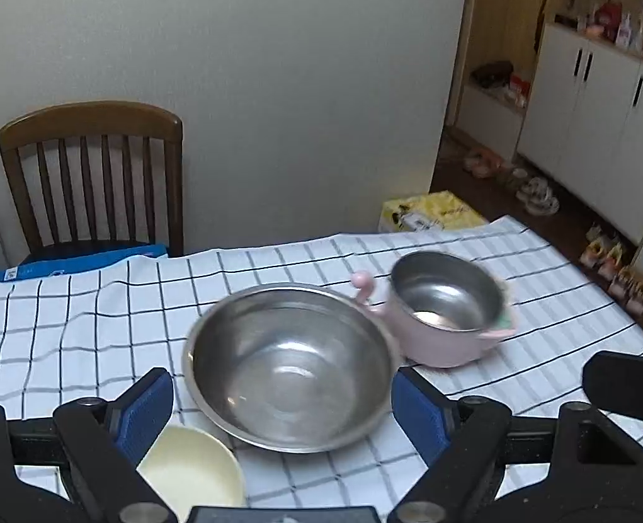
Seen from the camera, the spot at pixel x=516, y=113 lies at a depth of 2476 millimeters.
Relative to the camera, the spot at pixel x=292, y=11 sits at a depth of 978 millimeters.
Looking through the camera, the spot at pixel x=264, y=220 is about 1298 millimeters away.
